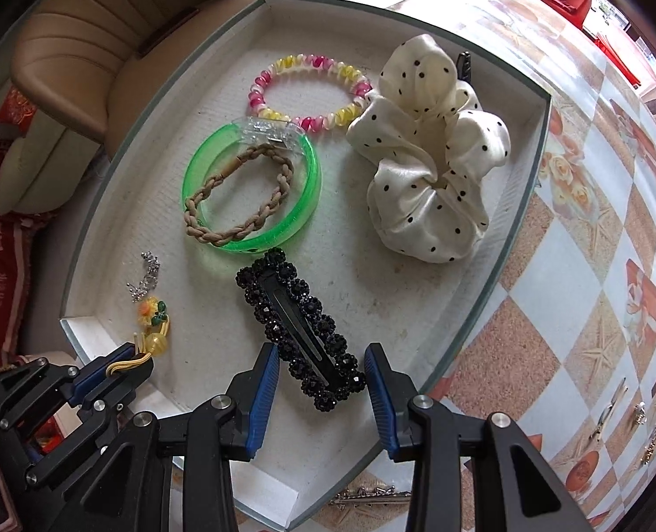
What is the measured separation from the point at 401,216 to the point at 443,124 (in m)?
0.047

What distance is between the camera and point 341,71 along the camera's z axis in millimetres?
132

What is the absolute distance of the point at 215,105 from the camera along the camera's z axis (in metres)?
0.148

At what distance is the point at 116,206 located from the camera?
13.6 cm

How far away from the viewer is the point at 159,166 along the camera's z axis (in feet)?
0.488

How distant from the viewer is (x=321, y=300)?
0.424 feet

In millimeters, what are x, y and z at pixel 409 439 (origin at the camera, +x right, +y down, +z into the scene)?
(24, 50, 64)

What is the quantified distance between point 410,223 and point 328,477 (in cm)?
13.9

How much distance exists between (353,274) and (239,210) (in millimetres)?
69

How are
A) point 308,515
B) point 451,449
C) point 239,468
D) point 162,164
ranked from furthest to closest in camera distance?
1. point 162,164
2. point 239,468
3. point 308,515
4. point 451,449

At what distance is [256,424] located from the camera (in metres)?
0.072

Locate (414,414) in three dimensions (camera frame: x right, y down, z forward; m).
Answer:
(0.027, 0.045, 0.071)

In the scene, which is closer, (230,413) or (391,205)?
(230,413)

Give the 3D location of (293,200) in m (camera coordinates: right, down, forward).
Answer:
(-0.017, -0.032, 0.129)

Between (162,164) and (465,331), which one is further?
(162,164)

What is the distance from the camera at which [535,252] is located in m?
0.121

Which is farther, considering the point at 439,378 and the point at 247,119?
the point at 247,119

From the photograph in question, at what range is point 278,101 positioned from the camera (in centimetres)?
14.0

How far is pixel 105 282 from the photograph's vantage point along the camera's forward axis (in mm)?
149

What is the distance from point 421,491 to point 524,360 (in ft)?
0.383

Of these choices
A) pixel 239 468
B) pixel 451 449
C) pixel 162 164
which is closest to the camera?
pixel 451 449

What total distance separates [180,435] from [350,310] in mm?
92

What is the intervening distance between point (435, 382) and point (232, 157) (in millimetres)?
152
